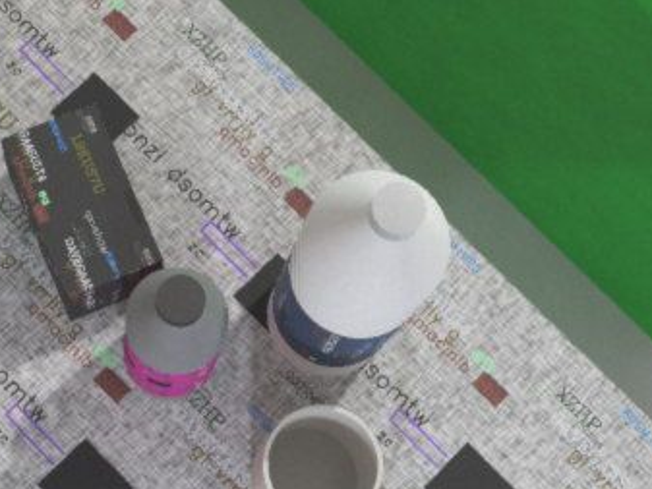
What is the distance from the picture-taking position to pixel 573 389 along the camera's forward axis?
121.3 centimetres

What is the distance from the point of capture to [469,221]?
6.813 feet

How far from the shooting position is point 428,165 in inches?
82.17

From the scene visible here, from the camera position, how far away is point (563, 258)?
2.081 m

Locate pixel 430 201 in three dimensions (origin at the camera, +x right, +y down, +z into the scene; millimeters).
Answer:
(61, -25, 974)

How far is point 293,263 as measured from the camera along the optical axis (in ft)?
3.372

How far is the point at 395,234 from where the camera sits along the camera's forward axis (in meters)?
0.900

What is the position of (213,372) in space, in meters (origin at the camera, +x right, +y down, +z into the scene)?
(-0.080, 0.091, 1.183)

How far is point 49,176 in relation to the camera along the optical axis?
3.663ft

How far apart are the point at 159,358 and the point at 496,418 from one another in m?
0.288

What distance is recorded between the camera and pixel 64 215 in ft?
3.647

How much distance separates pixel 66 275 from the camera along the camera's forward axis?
110.2cm

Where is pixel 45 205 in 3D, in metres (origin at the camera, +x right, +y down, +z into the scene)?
(-0.190, -0.026, 1.112)
